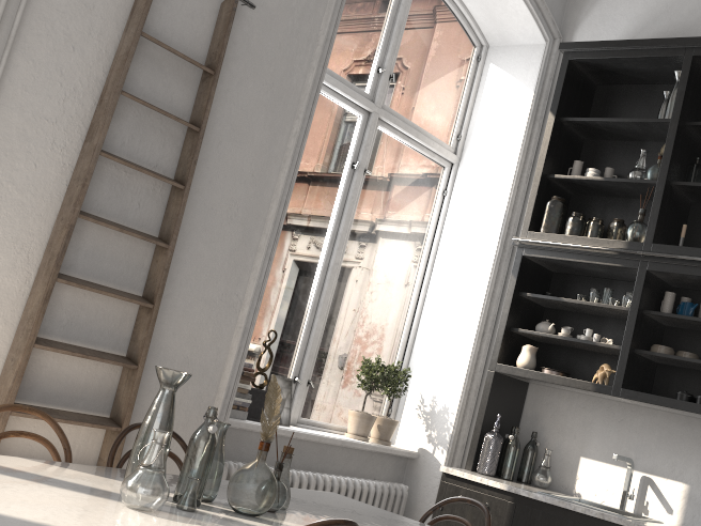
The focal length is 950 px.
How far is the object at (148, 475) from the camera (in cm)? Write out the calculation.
Edges: (153, 429), (148, 510)
Actual size ≈ 22.7 cm
Size in pixels = √((153 − 148)² + (510 − 429)²) = 81 px
Depth = focal length × actual size ÷ size in pixels = 950 × 22.7 ÷ 81 = 266.2 cm
